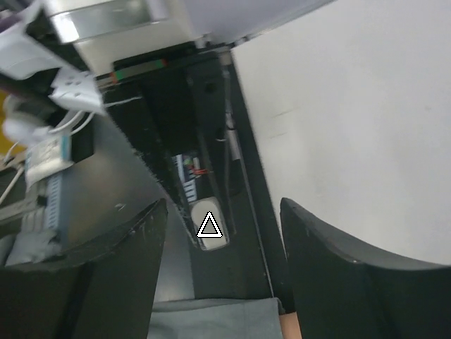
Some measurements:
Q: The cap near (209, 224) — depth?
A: The z-distance from the camera to the cap near (209, 224) is 181 mm.
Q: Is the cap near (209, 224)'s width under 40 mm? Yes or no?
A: yes
